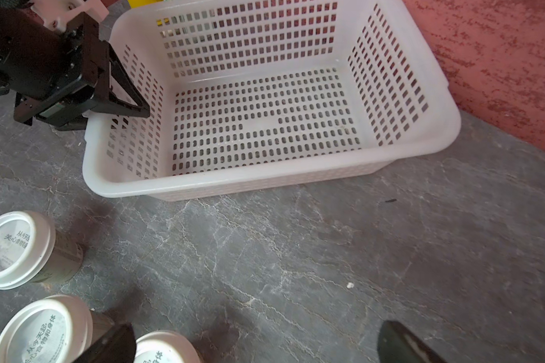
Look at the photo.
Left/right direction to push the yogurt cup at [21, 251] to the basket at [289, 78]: right.
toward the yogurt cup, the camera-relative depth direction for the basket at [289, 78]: closer
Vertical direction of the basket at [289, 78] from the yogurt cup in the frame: up
